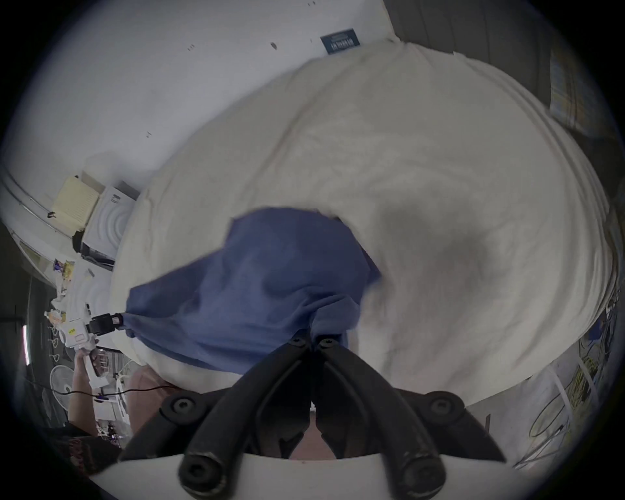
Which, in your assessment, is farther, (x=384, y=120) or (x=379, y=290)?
(x=384, y=120)

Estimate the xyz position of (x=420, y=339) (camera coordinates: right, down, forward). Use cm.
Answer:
(8.5, 7.0, 11.9)

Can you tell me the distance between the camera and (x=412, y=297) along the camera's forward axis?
0.448 ft

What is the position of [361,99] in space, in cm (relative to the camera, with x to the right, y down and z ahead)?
(8.7, -26.5, 24.8)

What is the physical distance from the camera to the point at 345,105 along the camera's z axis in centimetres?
25.9

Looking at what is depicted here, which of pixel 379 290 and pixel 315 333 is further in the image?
pixel 379 290

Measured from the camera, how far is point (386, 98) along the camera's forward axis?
0.735 ft

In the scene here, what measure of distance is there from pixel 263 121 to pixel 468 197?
0.447 meters

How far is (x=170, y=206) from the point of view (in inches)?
17.15

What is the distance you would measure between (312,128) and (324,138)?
47mm

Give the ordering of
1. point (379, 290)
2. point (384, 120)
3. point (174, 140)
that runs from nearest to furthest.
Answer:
point (379, 290), point (384, 120), point (174, 140)

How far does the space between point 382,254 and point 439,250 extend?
0.052 metres

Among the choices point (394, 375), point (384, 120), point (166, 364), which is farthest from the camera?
point (166, 364)

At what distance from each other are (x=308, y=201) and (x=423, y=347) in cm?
19.0

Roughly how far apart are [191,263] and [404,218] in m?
0.310

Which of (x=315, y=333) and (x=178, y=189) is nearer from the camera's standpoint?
(x=315, y=333)

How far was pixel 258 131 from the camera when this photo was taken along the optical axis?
35.6 centimetres

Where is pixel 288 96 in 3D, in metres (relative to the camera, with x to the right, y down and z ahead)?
(-0.066, -0.421, 0.391)

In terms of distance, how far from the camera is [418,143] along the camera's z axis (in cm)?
17.3

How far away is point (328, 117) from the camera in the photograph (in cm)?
26.1

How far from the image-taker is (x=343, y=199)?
196 millimetres

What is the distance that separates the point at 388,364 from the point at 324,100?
0.433 m

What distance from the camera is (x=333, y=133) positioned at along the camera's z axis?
240 mm
